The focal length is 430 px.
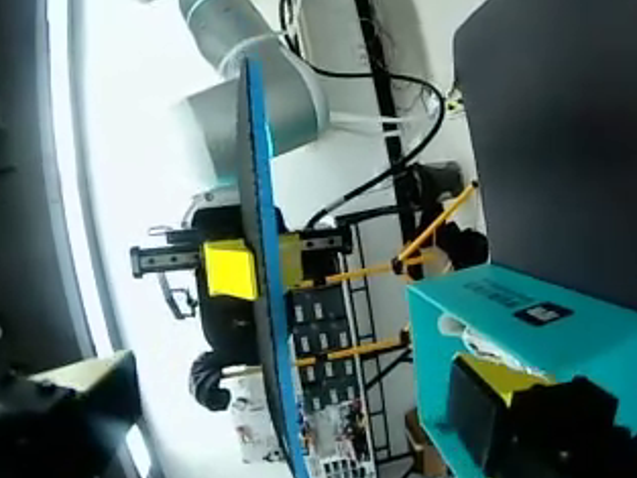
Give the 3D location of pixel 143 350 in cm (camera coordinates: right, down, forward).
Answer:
(-137.7, 91.3, 313.9)

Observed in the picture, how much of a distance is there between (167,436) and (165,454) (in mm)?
214

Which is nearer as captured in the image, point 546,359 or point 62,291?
point 546,359

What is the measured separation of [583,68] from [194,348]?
127.43 inches

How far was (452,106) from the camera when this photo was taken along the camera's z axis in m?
2.229

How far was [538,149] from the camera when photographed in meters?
0.502

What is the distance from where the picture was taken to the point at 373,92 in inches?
128.37

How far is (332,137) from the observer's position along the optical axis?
10.333ft

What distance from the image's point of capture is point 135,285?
3.067 m

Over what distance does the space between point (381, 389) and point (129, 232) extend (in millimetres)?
2360

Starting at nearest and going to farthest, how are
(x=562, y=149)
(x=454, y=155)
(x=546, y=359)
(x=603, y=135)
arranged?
1. (x=546, y=359)
2. (x=603, y=135)
3. (x=562, y=149)
4. (x=454, y=155)

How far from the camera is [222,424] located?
10.768ft

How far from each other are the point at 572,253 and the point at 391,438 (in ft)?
11.299

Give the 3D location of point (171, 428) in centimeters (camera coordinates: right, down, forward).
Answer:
(-121.5, 163.6, 325.2)

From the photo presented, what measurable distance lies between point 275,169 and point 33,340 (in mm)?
2407

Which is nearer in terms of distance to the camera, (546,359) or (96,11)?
(546,359)

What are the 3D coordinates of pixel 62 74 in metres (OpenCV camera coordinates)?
(-1.896, -1.206, 2.596)

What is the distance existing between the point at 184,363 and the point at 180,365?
0.041 meters

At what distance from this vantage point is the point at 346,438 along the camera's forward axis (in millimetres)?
3076

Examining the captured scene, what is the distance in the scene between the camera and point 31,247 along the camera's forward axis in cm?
278.2

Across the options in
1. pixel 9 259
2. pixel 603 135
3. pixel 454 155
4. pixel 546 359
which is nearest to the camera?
pixel 546 359

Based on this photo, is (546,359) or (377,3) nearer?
(546,359)

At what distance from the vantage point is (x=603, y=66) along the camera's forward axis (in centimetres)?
34.1
